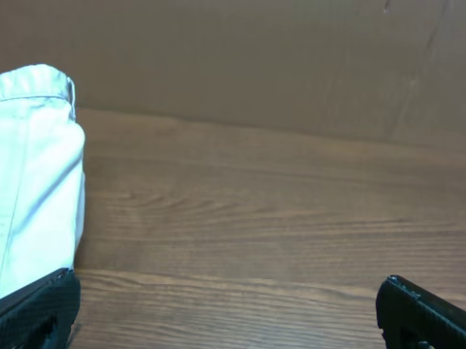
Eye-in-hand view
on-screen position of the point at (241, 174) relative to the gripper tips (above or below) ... above
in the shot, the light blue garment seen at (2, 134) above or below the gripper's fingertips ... above
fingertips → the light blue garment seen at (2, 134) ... 24.7 centimetres
